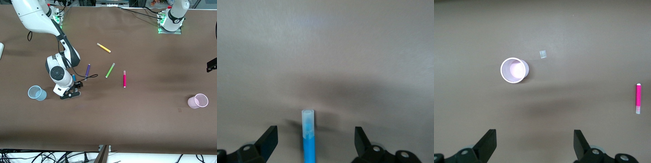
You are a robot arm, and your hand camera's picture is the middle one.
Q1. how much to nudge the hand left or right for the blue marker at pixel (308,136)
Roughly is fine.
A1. Left: 1 cm

